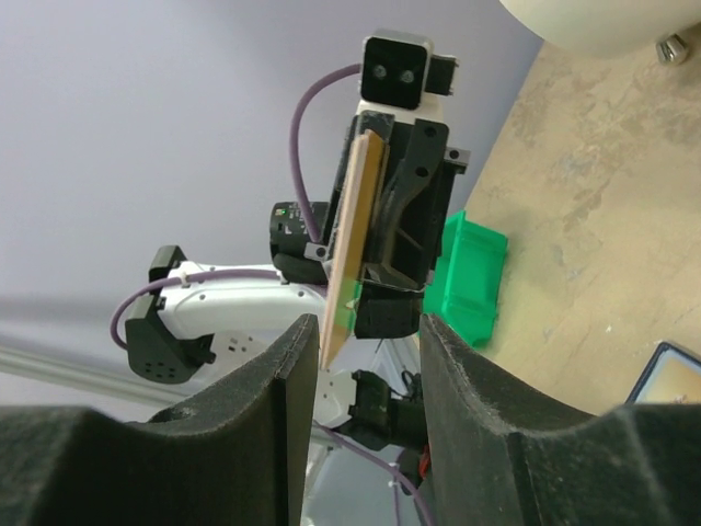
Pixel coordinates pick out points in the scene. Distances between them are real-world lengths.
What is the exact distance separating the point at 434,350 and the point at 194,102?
29.26 inches

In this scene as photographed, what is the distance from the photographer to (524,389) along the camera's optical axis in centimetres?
8.4

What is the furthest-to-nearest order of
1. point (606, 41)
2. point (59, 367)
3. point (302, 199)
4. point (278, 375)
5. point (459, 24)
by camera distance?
point (59, 367) → point (459, 24) → point (606, 41) → point (302, 199) → point (278, 375)

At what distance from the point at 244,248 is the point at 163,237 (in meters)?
0.134

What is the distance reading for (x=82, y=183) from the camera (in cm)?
77.1

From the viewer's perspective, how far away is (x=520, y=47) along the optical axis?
2.568 ft

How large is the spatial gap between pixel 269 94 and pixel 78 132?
29.6cm

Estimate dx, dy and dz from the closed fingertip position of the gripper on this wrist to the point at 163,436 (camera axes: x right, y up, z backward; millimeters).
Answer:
(-22, 2, 106)

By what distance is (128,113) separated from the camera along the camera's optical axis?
0.746 meters

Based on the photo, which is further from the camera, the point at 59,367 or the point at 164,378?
the point at 59,367

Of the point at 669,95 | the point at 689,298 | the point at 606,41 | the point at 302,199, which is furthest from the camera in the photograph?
the point at 669,95

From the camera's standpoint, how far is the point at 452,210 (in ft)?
2.854

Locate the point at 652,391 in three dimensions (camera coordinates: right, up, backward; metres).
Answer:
(0.239, -0.102, -0.360)

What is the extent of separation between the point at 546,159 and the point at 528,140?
7.2cm

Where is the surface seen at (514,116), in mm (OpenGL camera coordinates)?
(260, 232, -744)

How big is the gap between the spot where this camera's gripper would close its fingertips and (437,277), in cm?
59.0

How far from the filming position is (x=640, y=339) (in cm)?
39.8

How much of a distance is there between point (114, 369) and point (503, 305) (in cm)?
70.9

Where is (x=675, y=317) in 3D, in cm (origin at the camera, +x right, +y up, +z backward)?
(26.6, -4.4, -37.3)

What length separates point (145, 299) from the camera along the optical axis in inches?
17.57

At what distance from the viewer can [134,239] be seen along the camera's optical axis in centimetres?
81.3

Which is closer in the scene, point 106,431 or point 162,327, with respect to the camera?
point 106,431

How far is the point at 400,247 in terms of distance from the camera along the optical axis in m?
0.272

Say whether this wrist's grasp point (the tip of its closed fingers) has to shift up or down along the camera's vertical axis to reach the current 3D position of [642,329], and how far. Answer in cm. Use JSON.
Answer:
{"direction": "down", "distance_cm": 4.0}

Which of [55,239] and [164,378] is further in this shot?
[55,239]

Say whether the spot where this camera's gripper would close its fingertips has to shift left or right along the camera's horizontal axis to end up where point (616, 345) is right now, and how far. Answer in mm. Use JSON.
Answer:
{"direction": "right", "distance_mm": 238}

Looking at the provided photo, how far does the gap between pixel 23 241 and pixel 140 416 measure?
1.210 ft
